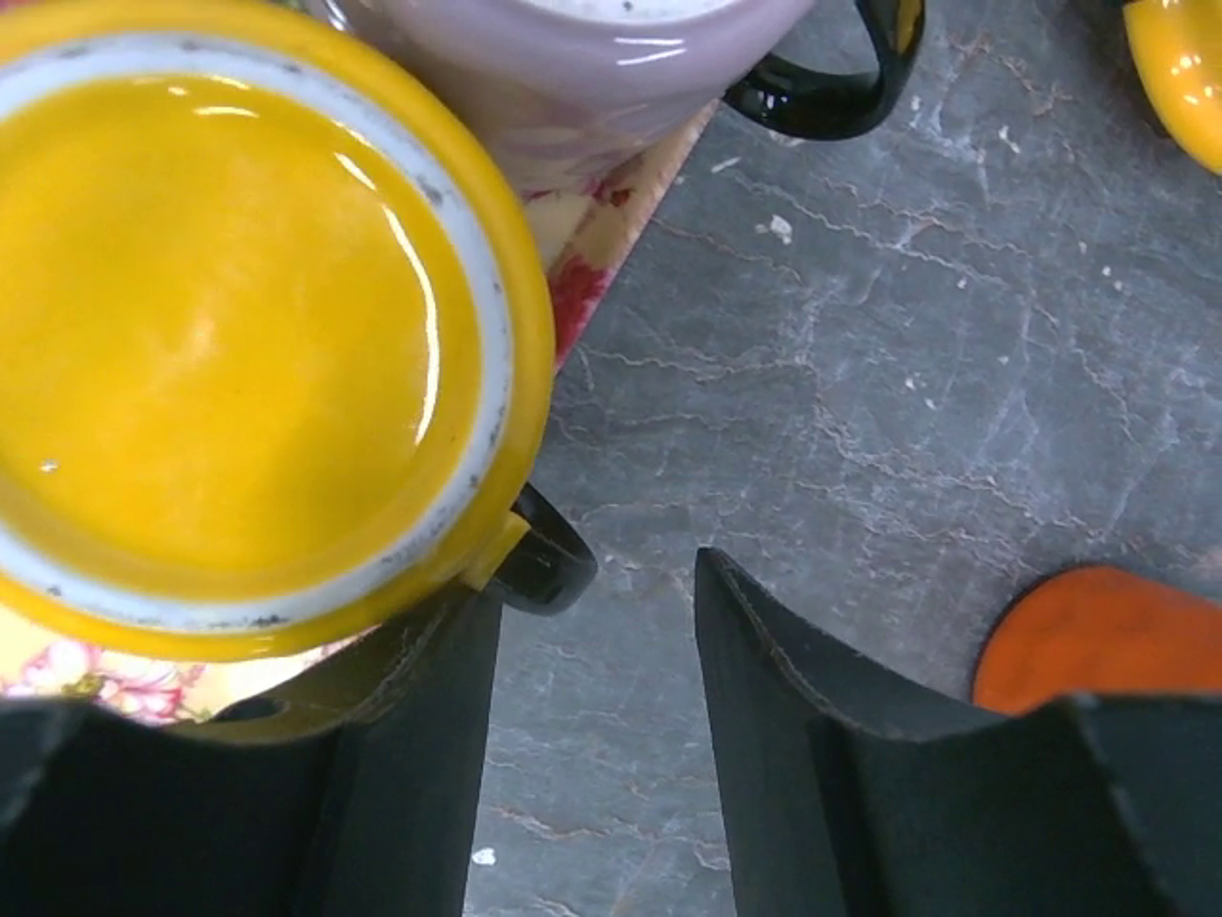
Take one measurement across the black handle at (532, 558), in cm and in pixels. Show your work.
Physical span: about 1.7 cm
Opposite edges: (500, 590), (569, 524)
Span in the image = sqrt((569 - 500)^2 + (590 - 524)^2) = 95 px
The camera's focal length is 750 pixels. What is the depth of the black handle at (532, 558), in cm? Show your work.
Depth = focal length * physical span / span in the image = 750 * 1.7 / 95 = 13.4 cm
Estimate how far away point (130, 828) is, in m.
0.038
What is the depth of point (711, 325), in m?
0.202
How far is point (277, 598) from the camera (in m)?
0.093
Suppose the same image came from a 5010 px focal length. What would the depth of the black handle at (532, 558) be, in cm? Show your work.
Depth = focal length * physical span / span in the image = 5010 * 1.7 / 95 = 89.7 cm
